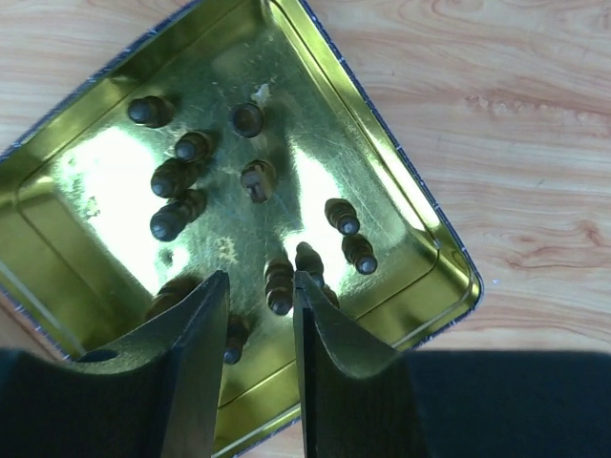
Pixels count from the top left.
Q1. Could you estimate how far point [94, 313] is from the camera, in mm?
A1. 205mm from the camera.

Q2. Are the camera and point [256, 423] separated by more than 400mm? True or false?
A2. false

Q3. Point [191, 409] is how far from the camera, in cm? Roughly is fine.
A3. 8cm or so.

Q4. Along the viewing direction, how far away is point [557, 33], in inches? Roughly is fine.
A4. About 8in.

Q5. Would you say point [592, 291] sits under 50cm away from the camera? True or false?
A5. true

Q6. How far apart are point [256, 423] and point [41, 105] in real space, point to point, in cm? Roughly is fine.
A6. I get 19cm.

